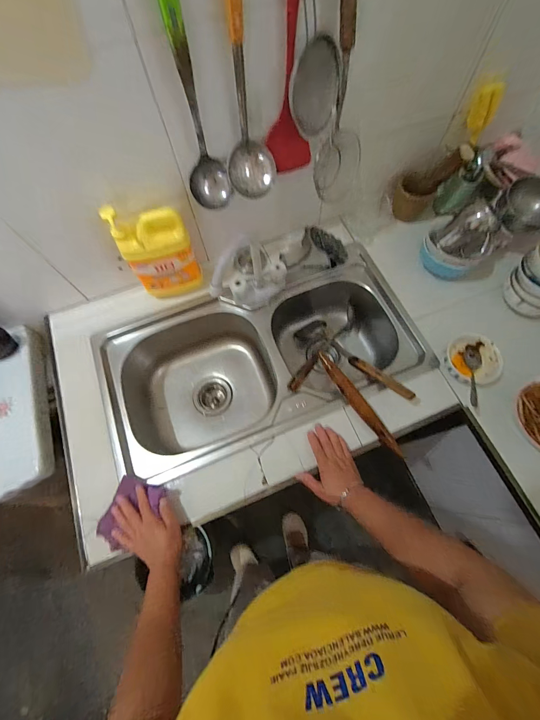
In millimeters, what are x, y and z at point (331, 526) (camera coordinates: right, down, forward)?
(248, 672, 1236)

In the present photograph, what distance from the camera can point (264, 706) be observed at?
0.23 meters

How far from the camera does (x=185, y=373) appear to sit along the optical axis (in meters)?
0.89

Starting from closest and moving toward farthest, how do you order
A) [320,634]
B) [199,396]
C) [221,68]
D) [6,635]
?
[320,634] → [221,68] → [199,396] → [6,635]

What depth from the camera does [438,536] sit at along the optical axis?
41.9 centimetres

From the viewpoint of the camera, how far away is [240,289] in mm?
724

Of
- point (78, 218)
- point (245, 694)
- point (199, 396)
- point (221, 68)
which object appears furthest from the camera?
point (199, 396)

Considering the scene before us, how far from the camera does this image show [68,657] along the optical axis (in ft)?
3.73

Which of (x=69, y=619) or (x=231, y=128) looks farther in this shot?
(x=69, y=619)

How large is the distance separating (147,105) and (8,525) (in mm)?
1569

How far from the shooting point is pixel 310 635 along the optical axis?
0.27 m

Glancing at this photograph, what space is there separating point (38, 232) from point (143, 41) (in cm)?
39.0

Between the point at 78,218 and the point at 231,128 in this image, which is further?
the point at 78,218

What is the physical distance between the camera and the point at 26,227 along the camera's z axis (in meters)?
0.59

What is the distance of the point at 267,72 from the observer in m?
0.51

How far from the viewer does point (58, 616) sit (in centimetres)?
118.5

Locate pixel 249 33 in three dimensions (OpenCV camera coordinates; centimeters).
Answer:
(-3.1, -49.0, 46.0)

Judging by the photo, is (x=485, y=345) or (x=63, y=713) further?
(x=63, y=713)

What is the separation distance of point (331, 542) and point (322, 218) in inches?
46.46

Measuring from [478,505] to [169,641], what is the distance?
82.7cm

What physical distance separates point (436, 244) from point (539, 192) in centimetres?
23.0

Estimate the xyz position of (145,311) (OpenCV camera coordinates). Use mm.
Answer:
(-315, -124, 776)

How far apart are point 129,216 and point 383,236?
2.113 feet
